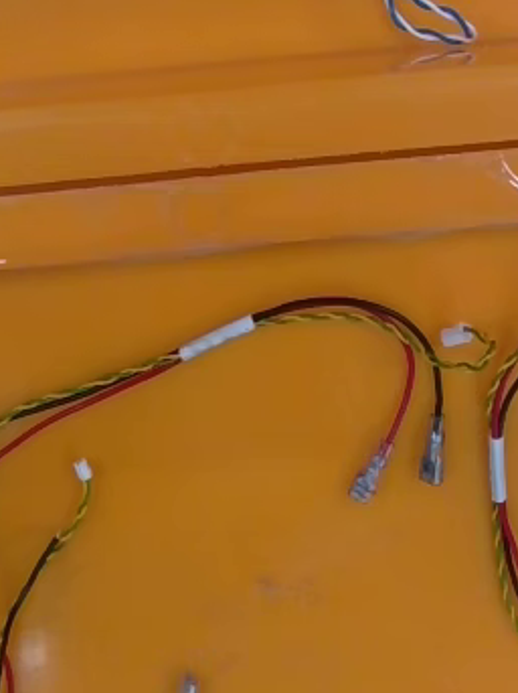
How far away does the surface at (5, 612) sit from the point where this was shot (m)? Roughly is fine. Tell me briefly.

About 0.27 meters from the camera.

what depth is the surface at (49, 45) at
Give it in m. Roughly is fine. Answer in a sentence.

The camera is 0.21 meters from the surface at (49, 45).

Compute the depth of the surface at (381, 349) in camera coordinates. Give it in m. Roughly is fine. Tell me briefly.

0.24 meters, roughly.

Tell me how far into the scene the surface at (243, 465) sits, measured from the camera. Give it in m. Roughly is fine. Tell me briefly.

Approximately 0.25 meters.

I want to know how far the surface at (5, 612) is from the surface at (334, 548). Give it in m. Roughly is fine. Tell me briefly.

0.11 meters

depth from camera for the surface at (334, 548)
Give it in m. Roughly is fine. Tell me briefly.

0.26 meters from the camera.

